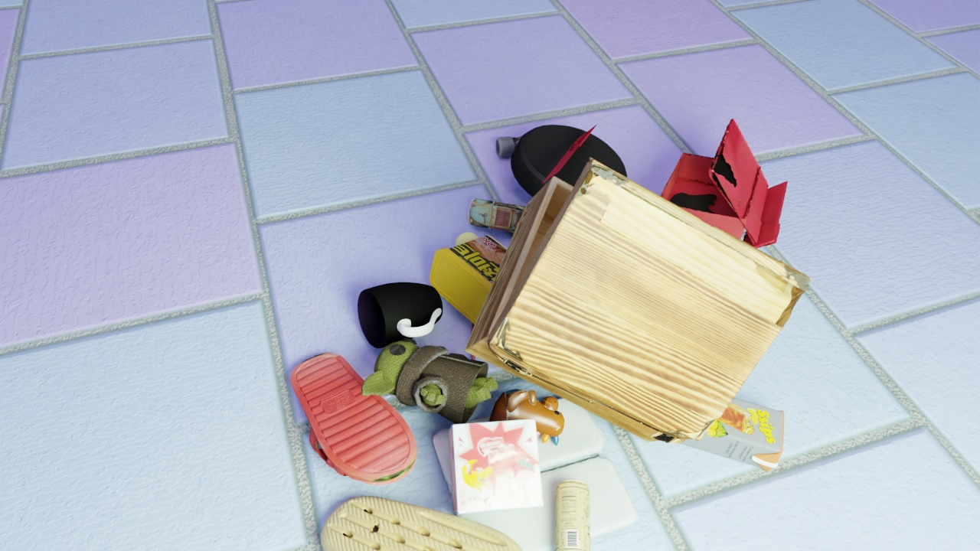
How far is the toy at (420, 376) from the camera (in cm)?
87.4
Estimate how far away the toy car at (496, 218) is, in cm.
113.8
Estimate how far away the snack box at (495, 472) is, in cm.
77.9
